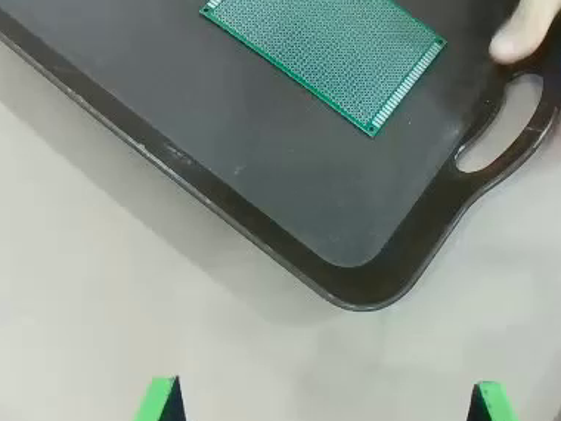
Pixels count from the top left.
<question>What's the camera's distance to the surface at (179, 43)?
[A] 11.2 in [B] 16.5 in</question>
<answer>A</answer>
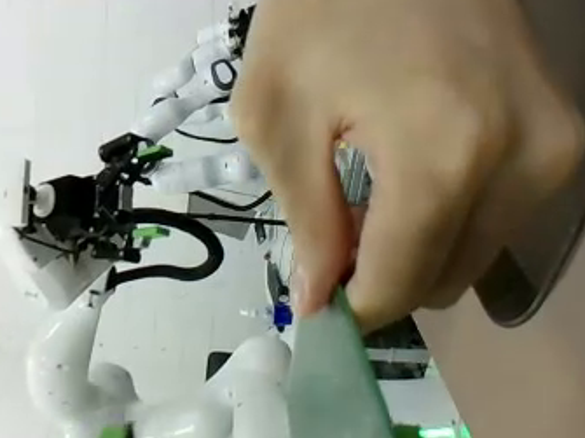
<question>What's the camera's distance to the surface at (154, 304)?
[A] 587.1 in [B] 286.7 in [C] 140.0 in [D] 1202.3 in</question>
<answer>C</answer>
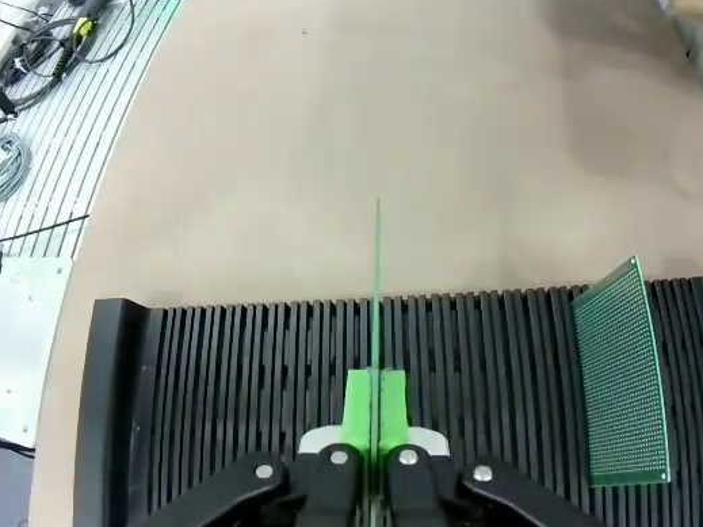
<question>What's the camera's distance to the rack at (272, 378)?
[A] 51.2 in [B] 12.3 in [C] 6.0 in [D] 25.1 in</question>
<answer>B</answer>
